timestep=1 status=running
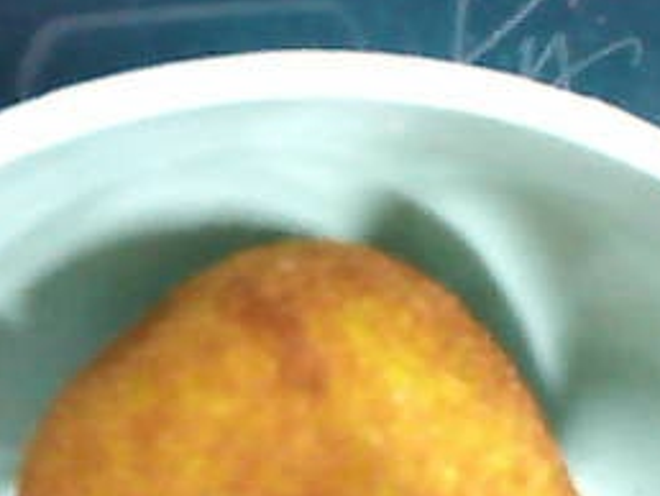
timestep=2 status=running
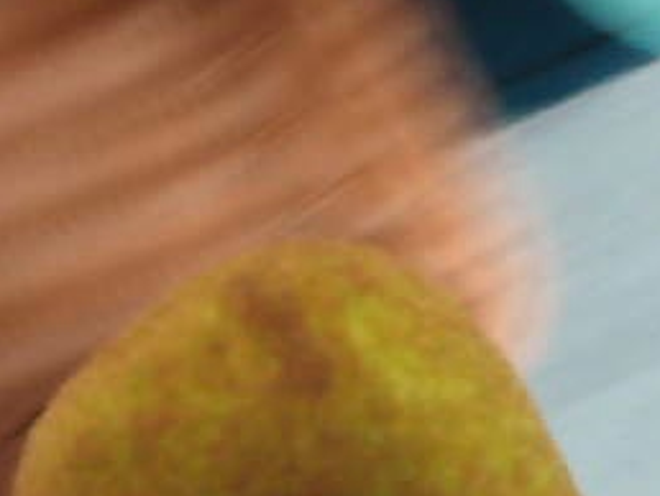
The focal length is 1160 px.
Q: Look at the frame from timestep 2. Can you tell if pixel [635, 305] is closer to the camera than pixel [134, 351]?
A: no
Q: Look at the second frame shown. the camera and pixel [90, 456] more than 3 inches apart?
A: yes
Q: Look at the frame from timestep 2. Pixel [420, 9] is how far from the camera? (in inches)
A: 12.8 inches
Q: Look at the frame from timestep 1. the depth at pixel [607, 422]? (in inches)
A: 4.9 inches
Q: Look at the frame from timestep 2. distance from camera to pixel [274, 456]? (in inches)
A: 3.9 inches
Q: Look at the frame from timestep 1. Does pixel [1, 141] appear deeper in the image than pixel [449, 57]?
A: no
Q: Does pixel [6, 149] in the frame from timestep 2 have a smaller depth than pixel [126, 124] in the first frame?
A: no
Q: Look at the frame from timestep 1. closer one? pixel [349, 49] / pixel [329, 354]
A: pixel [329, 354]
